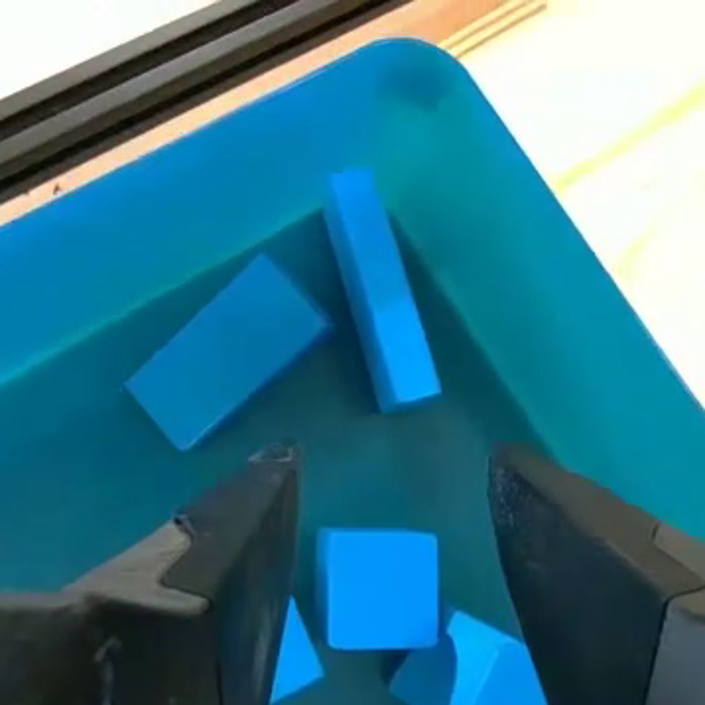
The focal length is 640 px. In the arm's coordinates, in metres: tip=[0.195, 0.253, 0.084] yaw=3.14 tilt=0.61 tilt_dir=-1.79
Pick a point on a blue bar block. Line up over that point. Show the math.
Blue bar block: at (260, 323)
Where the gripper would land: (334, 495)
Offset right in the image ≈ -0.025 m
Offset up in the image ≈ 0.050 m
Image right, in the arm's axes = (cos(yaw), sin(yaw)) = (cos(3.14), sin(3.14)) = (-1.000, 0.002)
Image up, in the arm's axes = (-sin(yaw), cos(yaw)) = (-0.002, -1.000)
Move = offset right × image right + offset up × image up = -0.025 × (-1.000, 0.002) + 0.050 × (-0.002, -1.000) = (0.025, -0.050) m
New position = tip + move = (0.195, 0.253) + (0.025, -0.050) = (0.220, 0.203) m
Length of the move = √(0.025² + (-0.050)²) = 0.056 m
Lined up to begin with (within 0.02 m)? 0.056 ≥ 0.02, so no
